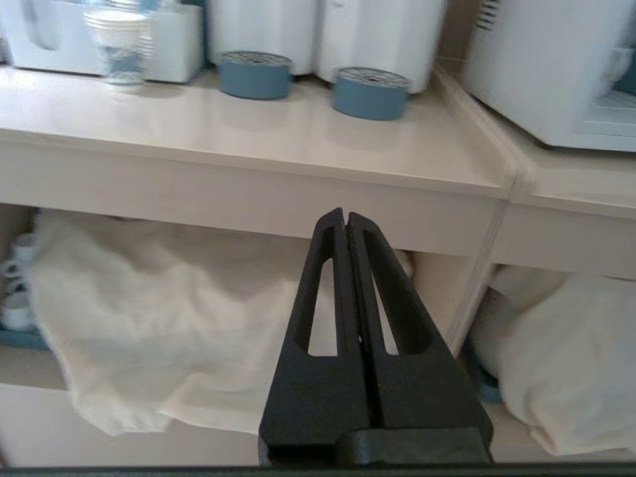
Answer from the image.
The spot at (311, 45) sits 77 centimeters from the camera.
Along the camera's viewing axis, the spot at (499, 244) is 54 centimeters out.
The distance between the lens and the spot at (149, 288) is 77 centimeters.
